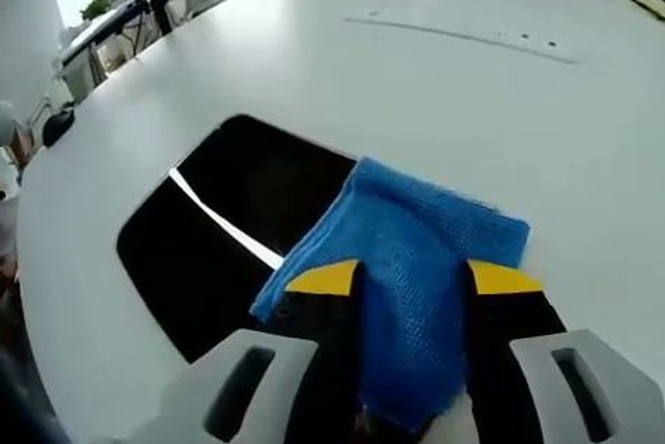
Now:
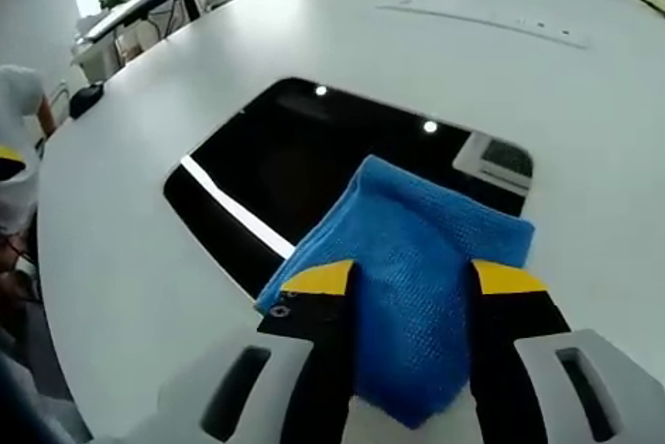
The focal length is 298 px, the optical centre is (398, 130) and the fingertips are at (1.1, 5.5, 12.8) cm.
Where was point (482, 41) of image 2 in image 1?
[459, 59]
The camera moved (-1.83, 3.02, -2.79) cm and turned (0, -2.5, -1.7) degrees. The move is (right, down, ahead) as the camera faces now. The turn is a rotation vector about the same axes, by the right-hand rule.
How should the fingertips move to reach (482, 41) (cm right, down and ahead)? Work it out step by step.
Match in image 1: (459, 59)
Lens distortion: too large to triangulate
Depth ≈ 31.2 cm
Right of the camera ≈ 9.4 cm
Down from the camera ≈ -9.9 cm
Offset = (right, down, depth) − fingertips = (9.4, -9.9, 31.2) − (1.1, 5.5, 12.8) = (8.3, -15.4, 18.4) cm
Between the fingers? no
